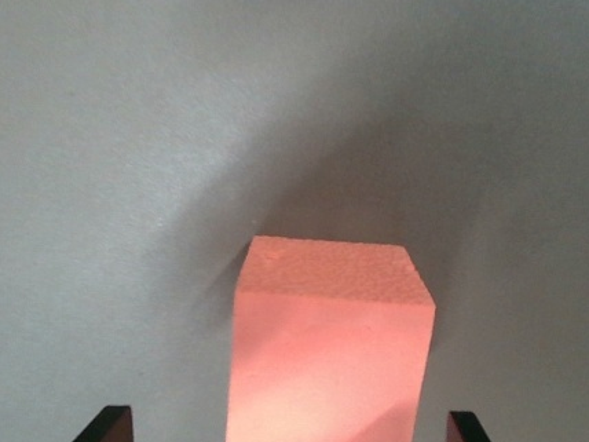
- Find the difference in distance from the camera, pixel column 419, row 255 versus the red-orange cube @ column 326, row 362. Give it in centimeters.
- about 5.2 cm
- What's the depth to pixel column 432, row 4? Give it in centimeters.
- about 19.0 cm
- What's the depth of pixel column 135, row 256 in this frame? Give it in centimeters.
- about 21.5 cm
